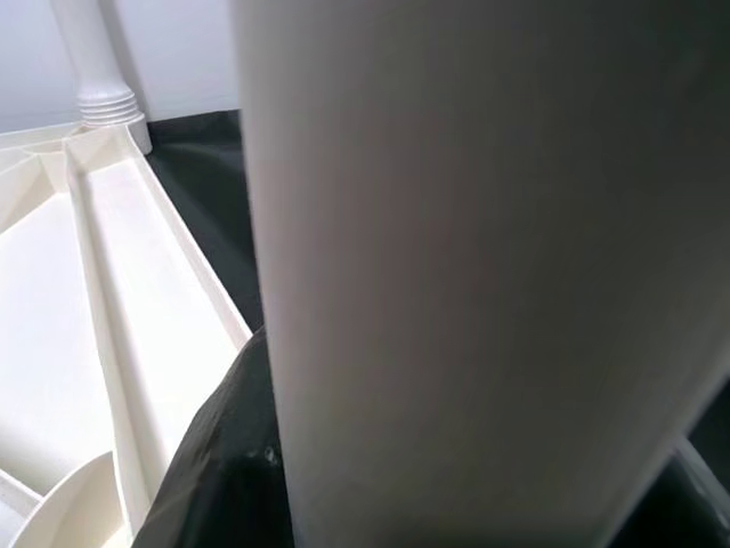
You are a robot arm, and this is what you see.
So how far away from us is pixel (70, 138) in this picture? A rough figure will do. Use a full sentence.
Measured from the camera, pixel (70, 138) is 39 centimetres away.
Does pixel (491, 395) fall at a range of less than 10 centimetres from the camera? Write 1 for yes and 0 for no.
1
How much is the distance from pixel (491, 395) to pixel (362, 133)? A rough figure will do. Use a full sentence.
The estimated distance from pixel (362, 133) to pixel (491, 395) is 3 centimetres.
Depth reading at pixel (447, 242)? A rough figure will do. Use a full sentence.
Pixel (447, 242) is at a depth of 5 centimetres.
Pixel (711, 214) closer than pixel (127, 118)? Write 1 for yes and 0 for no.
1
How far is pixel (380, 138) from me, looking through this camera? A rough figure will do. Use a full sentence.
Pixel (380, 138) sits 4 centimetres from the camera.
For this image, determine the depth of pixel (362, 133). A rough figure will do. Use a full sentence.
Looking through the camera, pixel (362, 133) is about 5 centimetres away.
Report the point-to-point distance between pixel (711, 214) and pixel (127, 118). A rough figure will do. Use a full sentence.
Taking depth into account, pixel (711, 214) and pixel (127, 118) are 49 centimetres apart.
